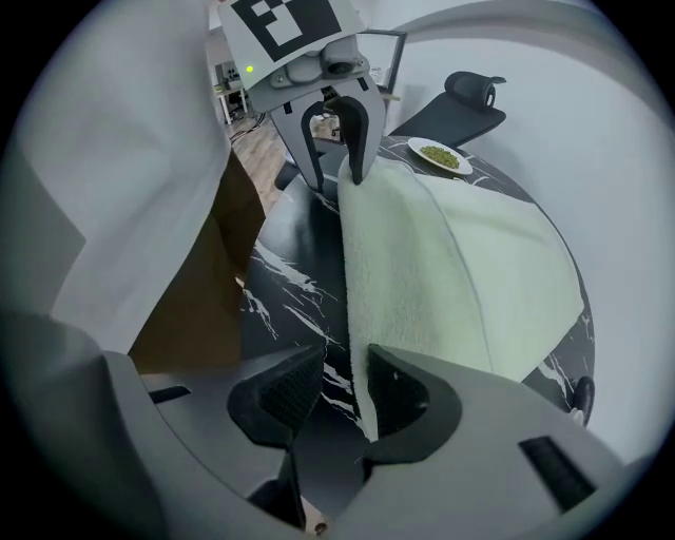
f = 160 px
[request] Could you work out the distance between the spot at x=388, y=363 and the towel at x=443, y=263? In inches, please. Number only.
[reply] 4.0
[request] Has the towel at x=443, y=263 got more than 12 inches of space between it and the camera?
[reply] no
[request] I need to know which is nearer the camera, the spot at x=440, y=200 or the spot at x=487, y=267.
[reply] spot at x=487, y=267
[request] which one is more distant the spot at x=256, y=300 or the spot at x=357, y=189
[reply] spot at x=357, y=189
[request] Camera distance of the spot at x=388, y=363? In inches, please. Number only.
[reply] 3.0
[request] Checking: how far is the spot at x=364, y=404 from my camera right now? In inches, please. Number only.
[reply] 3.8
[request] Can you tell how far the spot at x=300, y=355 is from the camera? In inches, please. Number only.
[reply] 3.4
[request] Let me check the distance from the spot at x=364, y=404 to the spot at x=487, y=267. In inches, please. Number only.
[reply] 6.8
